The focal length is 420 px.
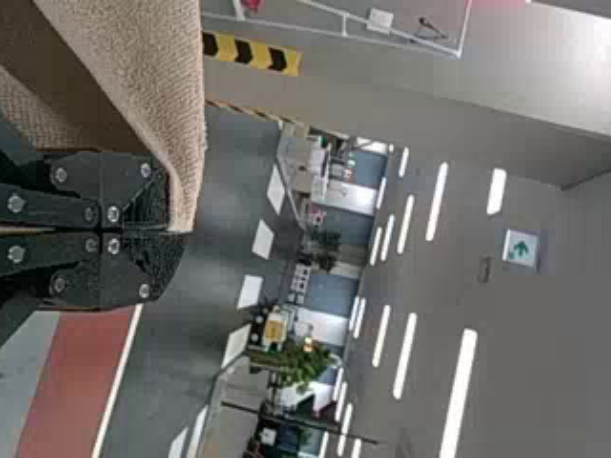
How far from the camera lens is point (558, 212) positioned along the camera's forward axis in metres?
2.816

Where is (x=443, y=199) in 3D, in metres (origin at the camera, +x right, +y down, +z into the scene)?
(2.100, -0.448, 6.187)

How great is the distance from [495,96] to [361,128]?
88.9 centimetres

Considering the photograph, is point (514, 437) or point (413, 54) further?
point (514, 437)

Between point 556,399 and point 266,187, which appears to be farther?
point 266,187

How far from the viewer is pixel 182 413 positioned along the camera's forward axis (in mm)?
4757

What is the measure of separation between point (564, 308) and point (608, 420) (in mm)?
724

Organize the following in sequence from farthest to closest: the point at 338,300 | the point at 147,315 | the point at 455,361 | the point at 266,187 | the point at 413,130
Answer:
the point at 338,300
the point at 266,187
the point at 455,361
the point at 147,315
the point at 413,130

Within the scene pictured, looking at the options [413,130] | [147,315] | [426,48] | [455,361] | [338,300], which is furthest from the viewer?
[338,300]

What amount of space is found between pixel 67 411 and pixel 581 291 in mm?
3024

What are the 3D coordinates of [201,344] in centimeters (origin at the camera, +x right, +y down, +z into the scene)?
(-120.8, 134.7, 489.1)

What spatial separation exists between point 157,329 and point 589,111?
332.6cm

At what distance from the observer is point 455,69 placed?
212.1cm

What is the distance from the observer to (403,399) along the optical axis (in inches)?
226.46

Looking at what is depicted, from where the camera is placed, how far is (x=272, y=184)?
23.278ft

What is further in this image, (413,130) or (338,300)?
(338,300)

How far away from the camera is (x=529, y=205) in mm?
3293

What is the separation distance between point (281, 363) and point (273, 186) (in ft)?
12.079

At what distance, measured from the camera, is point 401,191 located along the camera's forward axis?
10.342 metres

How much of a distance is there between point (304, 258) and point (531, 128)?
12971 millimetres

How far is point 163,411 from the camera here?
4.063 m

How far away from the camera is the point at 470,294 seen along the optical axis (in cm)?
417.7

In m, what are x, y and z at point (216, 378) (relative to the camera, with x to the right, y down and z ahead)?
(-1.320, 2.240, 6.251)
